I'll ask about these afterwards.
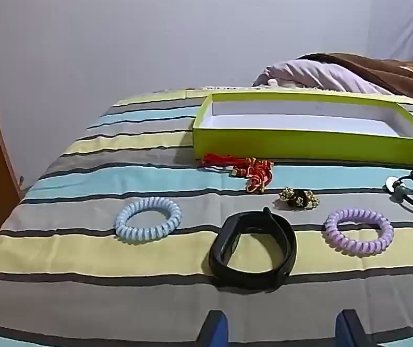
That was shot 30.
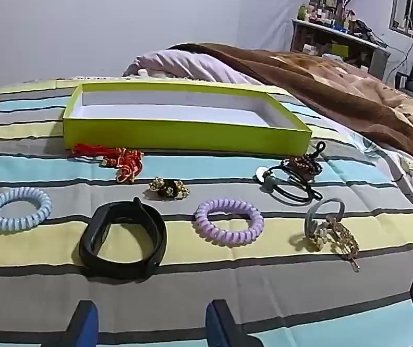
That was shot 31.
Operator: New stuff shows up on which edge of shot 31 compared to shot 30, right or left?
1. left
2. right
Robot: 2
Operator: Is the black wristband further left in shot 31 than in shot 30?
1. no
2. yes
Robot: 2
